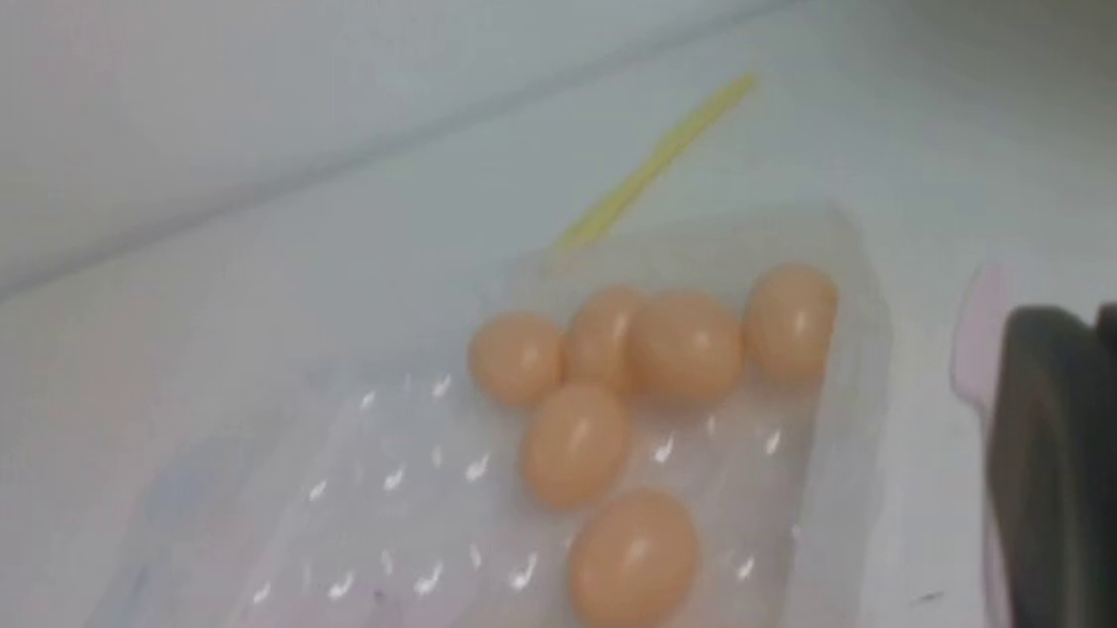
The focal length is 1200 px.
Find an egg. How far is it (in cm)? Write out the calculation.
Position in the image: (686, 338)
Endpoints: (629, 346), (742, 346)
Apparent size = 742 − 629 = 113 px
Actual size ≈ 4.8 cm
Distance = focal length × actual size ÷ apparent size = 1200 × 4.8 ÷ 113 = 51.0 cm
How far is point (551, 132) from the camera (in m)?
0.771
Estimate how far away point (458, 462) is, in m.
0.561
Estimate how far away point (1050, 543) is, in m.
0.078
